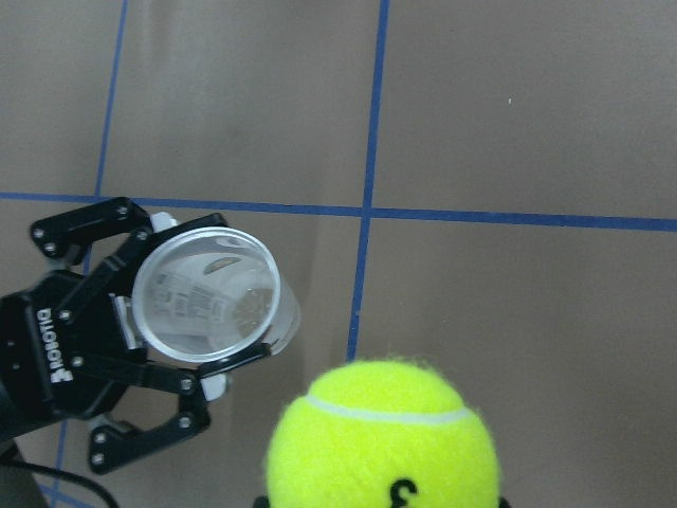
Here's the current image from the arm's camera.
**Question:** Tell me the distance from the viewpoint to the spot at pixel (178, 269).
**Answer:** Approx. 28.1 cm.

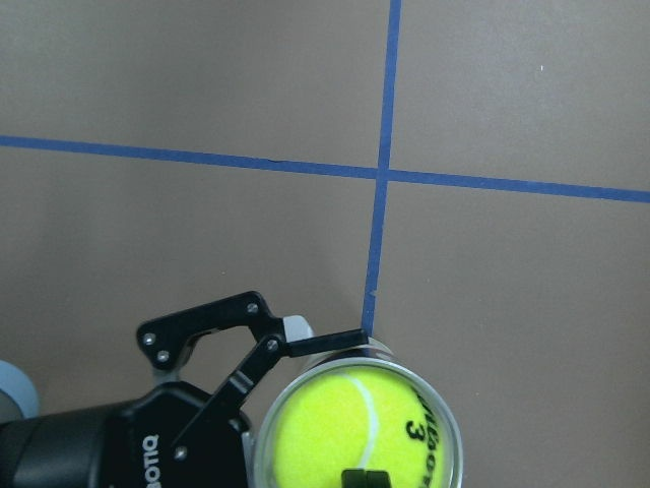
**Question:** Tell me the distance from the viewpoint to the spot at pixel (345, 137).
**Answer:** Approx. 41.9 cm.

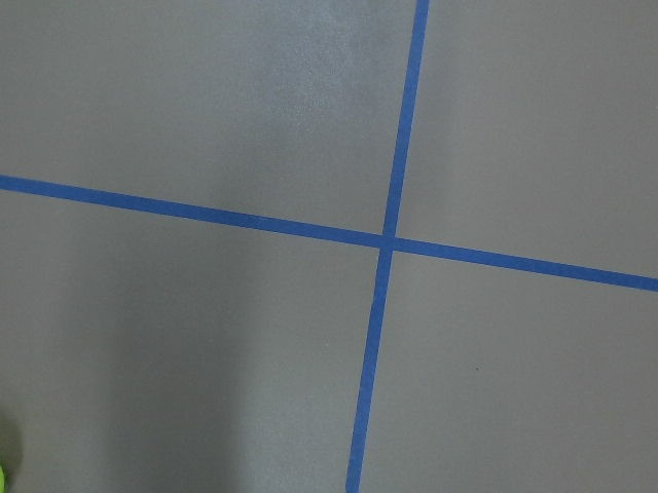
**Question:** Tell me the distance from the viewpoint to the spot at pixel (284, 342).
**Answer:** Approx. 34.6 cm.

